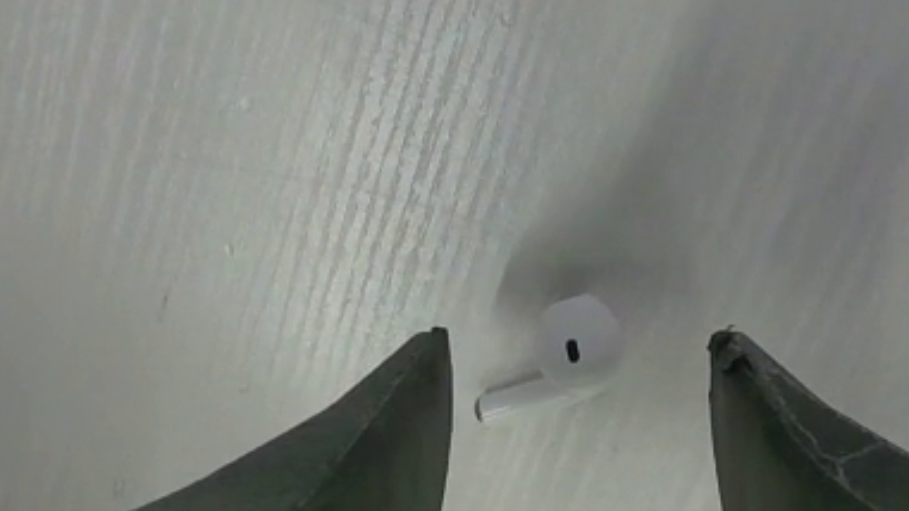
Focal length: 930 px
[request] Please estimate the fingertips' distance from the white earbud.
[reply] 0.6 inches
